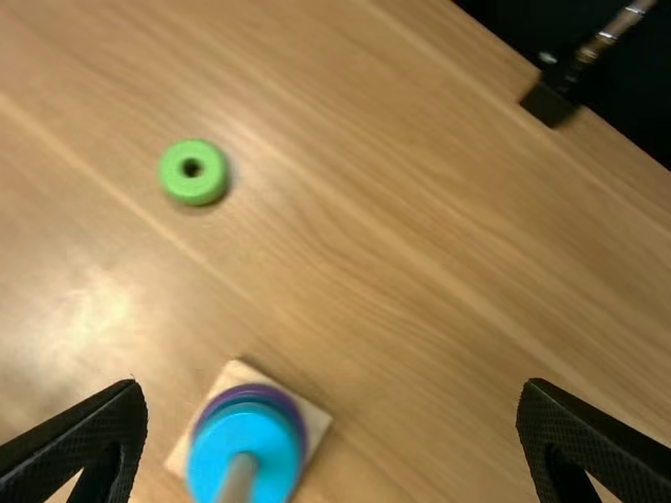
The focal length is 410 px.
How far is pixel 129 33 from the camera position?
0.349 m

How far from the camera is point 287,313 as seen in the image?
320 millimetres

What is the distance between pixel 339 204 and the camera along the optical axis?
1.129 ft

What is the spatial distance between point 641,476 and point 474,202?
0.324 metres

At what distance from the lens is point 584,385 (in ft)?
1.122

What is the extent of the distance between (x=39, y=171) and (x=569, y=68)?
0.460 metres

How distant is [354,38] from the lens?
1.242 ft

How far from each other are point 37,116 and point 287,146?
0.664 ft

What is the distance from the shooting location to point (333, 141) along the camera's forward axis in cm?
35.5

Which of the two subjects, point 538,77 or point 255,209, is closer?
point 255,209

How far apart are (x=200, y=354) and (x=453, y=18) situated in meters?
0.390

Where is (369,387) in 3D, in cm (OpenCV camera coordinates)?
(3.2, 10.5, 31.7)

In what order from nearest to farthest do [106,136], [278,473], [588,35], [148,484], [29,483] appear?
[29,483]
[278,473]
[148,484]
[106,136]
[588,35]

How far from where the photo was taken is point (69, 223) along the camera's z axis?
311mm

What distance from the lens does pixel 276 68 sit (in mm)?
361

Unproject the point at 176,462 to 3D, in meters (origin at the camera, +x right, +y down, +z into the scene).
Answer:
(-0.102, 0.141, 0.271)

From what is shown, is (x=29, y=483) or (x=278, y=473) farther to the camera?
(x=278, y=473)
